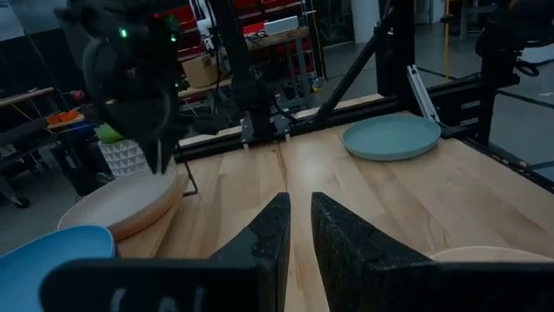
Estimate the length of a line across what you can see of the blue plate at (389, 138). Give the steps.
Physical size ≈ 18.7 cm
Edge pixels: (343, 137), (439, 137)
Size in pixels = 439 − 343 = 96 px
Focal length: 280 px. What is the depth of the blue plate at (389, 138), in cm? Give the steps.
Distance = focal length × physical size ÷ size in pixels = 280 × 18.7 ÷ 96 = 54.5 cm
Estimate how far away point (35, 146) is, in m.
3.223
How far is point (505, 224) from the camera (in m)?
0.331
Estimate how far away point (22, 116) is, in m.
3.383
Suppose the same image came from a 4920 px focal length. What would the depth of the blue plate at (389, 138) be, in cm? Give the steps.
Distance = focal length × physical size ÷ size in pixels = 4920 × 18.7 ÷ 96 = 958.4 cm
